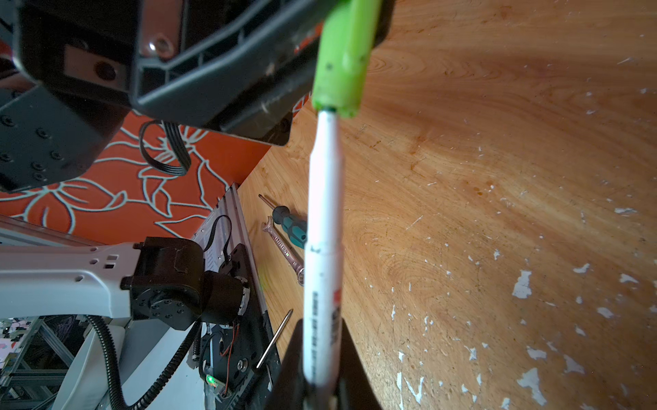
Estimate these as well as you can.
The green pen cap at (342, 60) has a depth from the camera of 4.5 centimetres.
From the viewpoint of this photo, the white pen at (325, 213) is 5.4 centimetres away.
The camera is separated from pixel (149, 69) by 7.2 centimetres.
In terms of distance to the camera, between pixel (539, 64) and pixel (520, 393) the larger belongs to pixel (539, 64).
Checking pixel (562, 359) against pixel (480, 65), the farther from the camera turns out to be pixel (480, 65).
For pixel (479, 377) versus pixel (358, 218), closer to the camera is pixel (479, 377).
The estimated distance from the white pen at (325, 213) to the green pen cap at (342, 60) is 3.0 centimetres.
